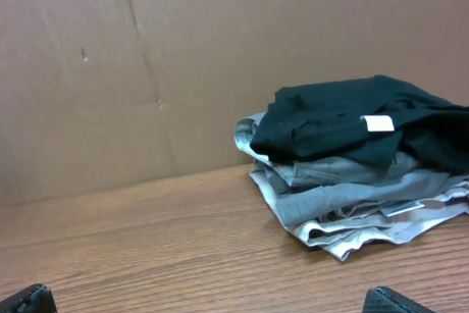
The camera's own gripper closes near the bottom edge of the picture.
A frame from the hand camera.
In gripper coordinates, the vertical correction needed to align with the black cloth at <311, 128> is 1 inch down.
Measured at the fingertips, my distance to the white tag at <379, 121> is 13 inches.
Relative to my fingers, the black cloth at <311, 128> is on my right.
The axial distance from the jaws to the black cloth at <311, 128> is 11 inches.
